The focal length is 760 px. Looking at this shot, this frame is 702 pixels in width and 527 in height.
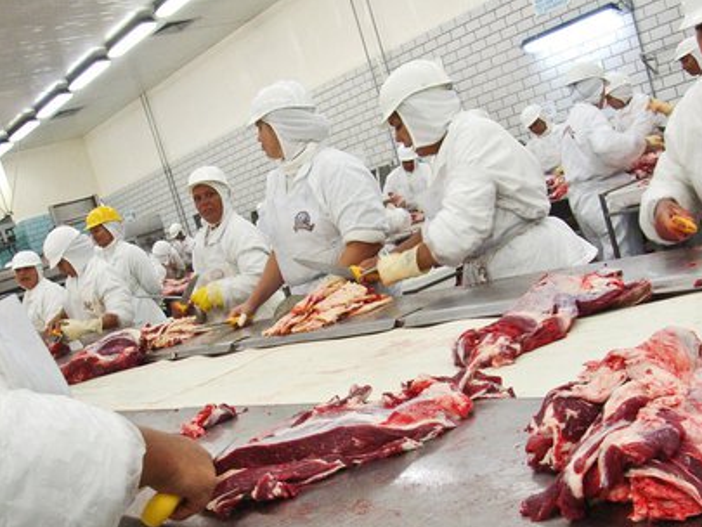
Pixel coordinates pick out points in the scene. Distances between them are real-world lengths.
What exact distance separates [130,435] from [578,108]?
749 cm

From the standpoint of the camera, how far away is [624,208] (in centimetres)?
650

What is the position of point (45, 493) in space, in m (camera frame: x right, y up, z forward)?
(-0.52, -0.39, 1.30)

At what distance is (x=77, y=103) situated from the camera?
15480 mm

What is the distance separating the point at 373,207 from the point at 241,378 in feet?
5.98

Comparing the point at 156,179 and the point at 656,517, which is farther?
the point at 156,179

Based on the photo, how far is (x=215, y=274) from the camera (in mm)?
6726

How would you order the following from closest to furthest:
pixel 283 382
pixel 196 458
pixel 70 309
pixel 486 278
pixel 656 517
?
pixel 656 517 < pixel 196 458 < pixel 283 382 < pixel 486 278 < pixel 70 309

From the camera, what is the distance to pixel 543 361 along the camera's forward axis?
2.31m

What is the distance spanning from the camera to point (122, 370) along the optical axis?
16.4ft

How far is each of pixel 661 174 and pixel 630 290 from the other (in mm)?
1214

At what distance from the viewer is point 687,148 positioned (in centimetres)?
347

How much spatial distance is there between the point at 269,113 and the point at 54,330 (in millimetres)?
4217

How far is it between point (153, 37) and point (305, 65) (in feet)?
8.35

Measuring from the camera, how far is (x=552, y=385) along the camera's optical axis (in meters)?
2.05

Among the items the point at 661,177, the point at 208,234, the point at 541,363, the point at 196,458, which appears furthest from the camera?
the point at 208,234

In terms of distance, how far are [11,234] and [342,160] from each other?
25.4 feet

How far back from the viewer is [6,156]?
1841 centimetres

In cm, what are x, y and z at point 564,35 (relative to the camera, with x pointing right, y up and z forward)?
(271, 289, 972)

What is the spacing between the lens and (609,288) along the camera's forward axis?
268 cm

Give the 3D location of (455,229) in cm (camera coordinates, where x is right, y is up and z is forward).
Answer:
(54, 18, 400)

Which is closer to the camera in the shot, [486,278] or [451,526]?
[451,526]

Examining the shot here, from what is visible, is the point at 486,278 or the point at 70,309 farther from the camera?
the point at 70,309
